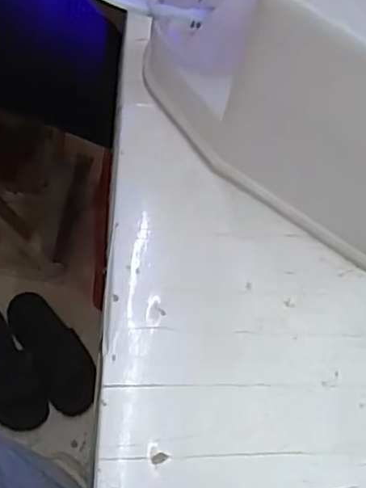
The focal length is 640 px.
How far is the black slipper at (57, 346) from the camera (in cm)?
119.2
